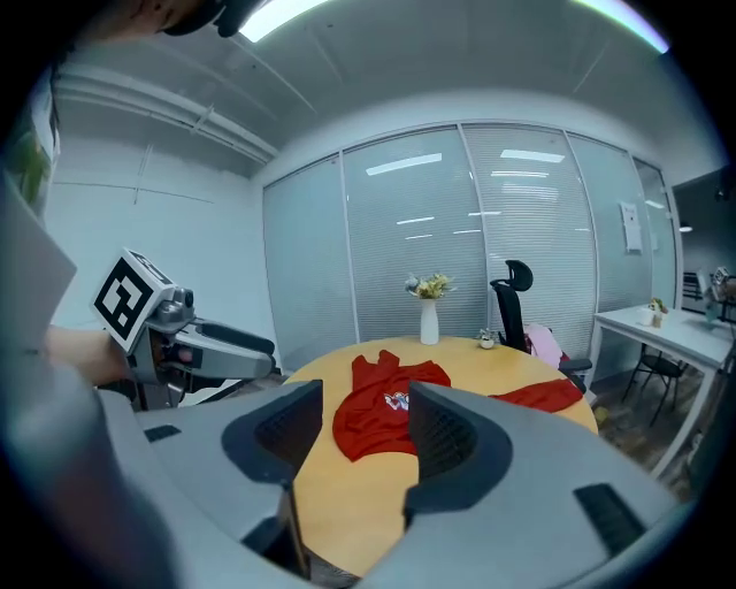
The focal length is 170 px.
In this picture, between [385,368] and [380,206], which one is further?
[380,206]

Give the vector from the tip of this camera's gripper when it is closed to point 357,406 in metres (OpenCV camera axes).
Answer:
(-0.009, 0.217, 0.277)

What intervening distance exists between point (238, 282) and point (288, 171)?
51.16 inches

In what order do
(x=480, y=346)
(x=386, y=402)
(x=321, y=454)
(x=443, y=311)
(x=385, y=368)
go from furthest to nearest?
(x=443, y=311) → (x=480, y=346) → (x=385, y=368) → (x=386, y=402) → (x=321, y=454)

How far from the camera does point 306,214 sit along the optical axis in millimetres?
1560

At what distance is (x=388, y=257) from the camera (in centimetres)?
136.4

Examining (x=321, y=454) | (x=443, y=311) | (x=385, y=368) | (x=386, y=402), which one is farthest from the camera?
(x=443, y=311)

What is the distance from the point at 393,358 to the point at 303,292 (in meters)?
1.31

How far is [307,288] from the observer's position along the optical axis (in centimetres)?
165.3

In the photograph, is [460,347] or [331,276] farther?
[331,276]

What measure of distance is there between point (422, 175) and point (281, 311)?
189.2 centimetres

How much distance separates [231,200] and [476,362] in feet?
8.20

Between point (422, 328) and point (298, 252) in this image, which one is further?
point (298, 252)

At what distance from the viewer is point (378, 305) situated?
144.5cm

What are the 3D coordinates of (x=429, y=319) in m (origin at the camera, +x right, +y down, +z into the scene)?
(0.328, 0.112, 0.828)

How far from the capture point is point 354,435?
313 millimetres

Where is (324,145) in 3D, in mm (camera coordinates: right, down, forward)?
(-393, -1531, 1399)

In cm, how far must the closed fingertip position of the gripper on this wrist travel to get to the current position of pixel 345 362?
66.6

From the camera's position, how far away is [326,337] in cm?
165.4

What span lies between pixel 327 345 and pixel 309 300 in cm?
47.6

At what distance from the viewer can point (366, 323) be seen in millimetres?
1501

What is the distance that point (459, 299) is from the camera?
48.13 inches

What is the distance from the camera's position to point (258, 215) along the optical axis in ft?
5.77

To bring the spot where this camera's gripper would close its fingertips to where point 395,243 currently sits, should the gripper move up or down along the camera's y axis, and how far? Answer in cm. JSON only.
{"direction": "up", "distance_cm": 48.0}

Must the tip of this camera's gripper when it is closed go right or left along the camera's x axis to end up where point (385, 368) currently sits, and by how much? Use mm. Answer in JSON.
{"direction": "right", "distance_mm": 80}

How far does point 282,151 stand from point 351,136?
0.90m

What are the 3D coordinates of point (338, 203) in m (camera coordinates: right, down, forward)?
(-0.225, -0.844, 1.435)
